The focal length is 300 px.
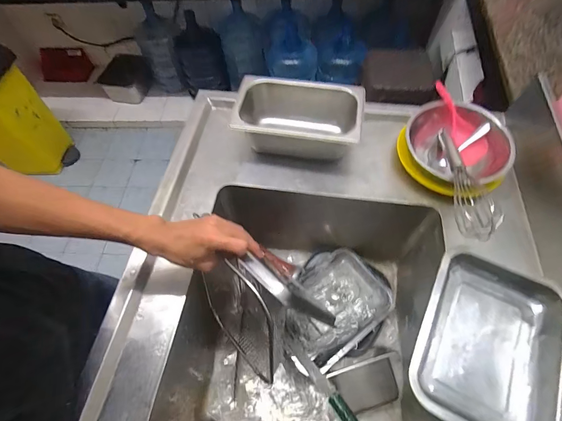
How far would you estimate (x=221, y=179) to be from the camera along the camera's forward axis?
2.200 ft

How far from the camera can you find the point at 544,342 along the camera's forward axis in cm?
46.3

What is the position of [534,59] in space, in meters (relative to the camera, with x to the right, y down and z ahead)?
(0.671, -0.401, 0.797)

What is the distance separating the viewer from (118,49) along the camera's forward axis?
1.967m

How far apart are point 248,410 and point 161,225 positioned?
519mm

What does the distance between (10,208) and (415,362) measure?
55.9 centimetres

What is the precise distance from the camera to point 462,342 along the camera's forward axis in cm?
48.9

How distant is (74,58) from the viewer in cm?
208.9

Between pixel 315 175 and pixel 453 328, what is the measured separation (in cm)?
37.8

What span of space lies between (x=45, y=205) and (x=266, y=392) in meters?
0.611

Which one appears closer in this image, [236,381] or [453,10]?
[236,381]

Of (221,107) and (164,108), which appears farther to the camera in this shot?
(164,108)

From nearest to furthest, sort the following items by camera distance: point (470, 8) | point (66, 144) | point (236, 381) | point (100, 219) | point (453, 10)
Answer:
1. point (100, 219)
2. point (236, 381)
3. point (470, 8)
4. point (453, 10)
5. point (66, 144)

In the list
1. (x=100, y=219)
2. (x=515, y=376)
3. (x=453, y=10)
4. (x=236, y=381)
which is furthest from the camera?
(x=453, y=10)

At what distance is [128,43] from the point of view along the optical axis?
190.3 centimetres

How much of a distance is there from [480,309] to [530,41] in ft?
2.650

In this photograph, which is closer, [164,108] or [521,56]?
[521,56]

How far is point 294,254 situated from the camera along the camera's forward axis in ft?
2.914

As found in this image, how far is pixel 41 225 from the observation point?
1.197ft

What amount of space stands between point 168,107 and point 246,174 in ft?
5.178

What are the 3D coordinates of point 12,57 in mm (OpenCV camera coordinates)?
(-1280, -732, 1442)

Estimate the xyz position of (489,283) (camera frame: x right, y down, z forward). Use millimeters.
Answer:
(359, 125, 513)

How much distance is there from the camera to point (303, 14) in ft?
4.987
